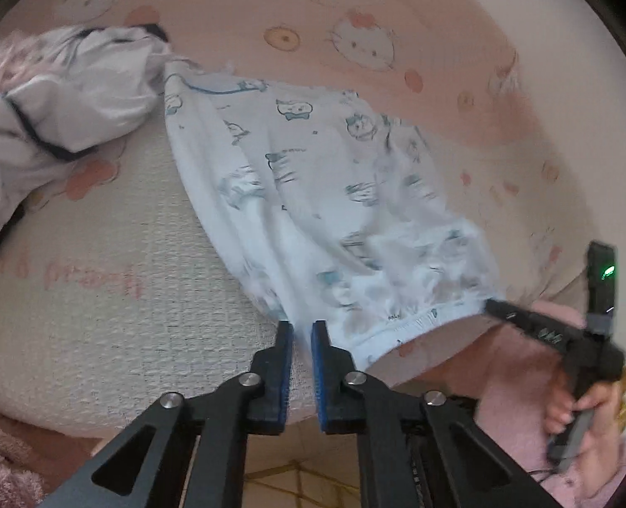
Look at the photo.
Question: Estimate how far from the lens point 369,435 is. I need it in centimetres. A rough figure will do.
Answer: 6 centimetres

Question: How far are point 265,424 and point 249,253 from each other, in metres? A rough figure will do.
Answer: 0.10 metres

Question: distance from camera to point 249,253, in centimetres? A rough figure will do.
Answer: 15 centimetres

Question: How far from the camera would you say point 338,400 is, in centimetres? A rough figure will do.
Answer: 7 centimetres

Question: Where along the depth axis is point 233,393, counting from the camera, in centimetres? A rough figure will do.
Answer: 7 centimetres

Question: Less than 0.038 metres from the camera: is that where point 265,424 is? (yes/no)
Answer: No

